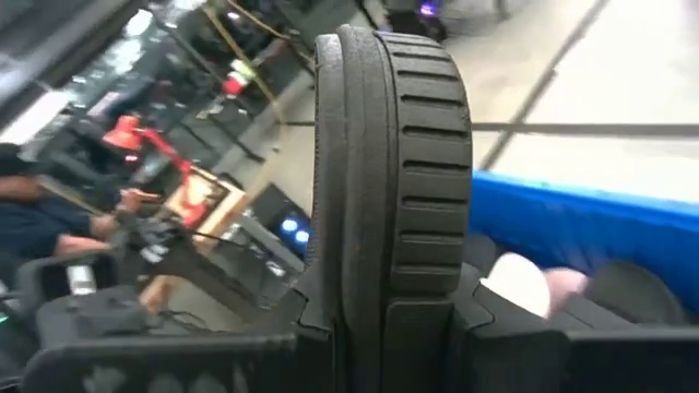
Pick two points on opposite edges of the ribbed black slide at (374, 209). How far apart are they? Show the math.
Real span ≈ 3.0 cm
Opposite edges: (314, 208), (468, 213)
Apparent span = √((468 - 314)² + (213 - 208)²) = 154 px
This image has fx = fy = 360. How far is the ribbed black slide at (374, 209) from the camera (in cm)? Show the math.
Distance = focal length × real span / apparent span = 360 × 3.0 / 154 = 7.0 cm
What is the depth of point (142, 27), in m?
3.790
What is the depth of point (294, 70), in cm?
447.4
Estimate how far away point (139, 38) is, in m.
3.796
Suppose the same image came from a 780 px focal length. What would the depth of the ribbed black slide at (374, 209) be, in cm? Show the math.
Distance = focal length × real span / apparent span = 780 × 3.0 / 154 = 15.2 cm
